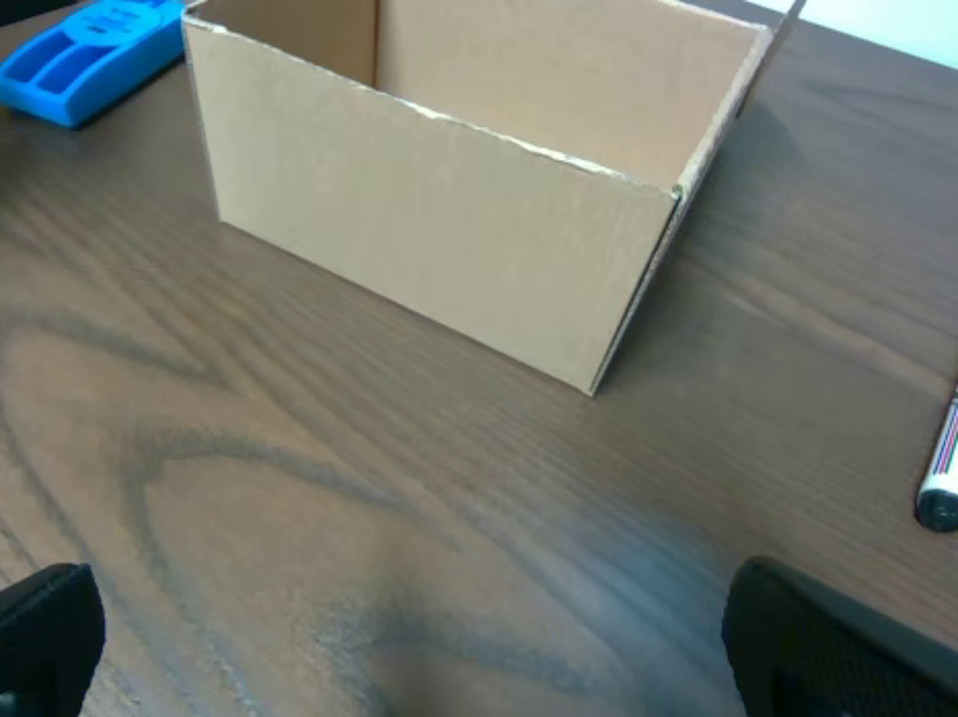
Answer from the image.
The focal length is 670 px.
(1) Based on this camera view, which vertical direction (down or up) decreases the gripper's distance from the box at (x=463, y=142)?
Solution: up
(2) In terms of the image's left and right, which way does the blue magnetic whiteboard duster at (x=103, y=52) go to reach the box at (x=463, y=142)?
Solution: right
(3) depth check: moving the blue magnetic whiteboard duster to the box at (x=463, y=142), does it go closer to the camera or farther from it?
Solution: closer
(4) To steer the gripper toward the blue magnetic whiteboard duster, which vertical direction in the image is correct?
Solution: up
